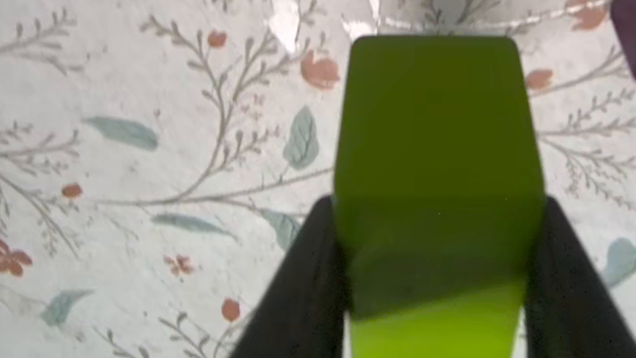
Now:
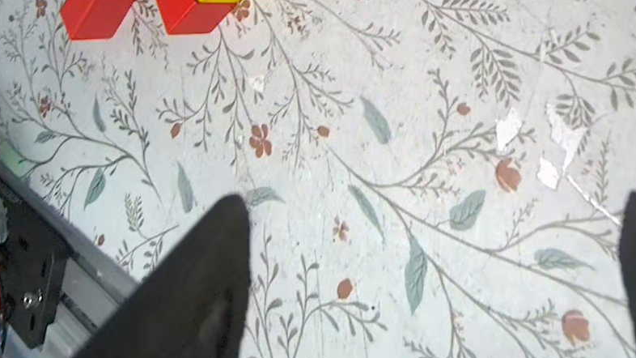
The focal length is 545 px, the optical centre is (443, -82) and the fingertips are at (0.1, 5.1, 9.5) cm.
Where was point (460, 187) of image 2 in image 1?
[277, 123]
